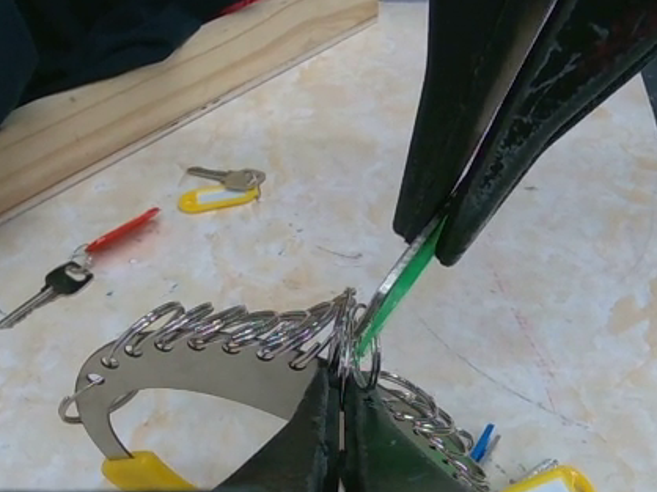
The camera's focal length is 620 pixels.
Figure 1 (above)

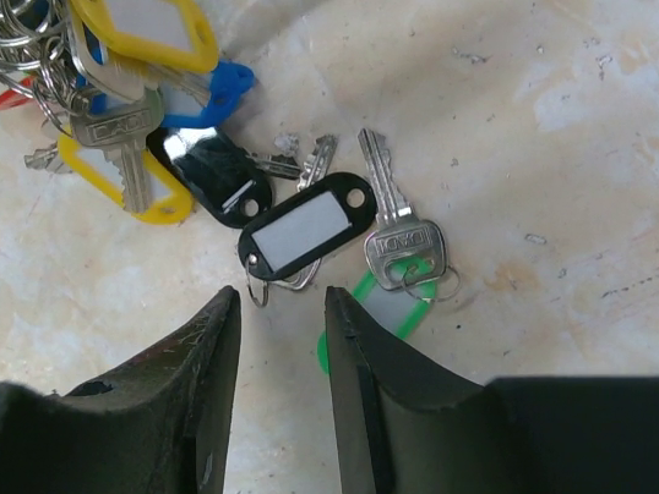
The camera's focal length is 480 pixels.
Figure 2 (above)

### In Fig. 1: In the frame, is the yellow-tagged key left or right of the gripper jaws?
Left

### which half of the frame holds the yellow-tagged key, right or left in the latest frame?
Left

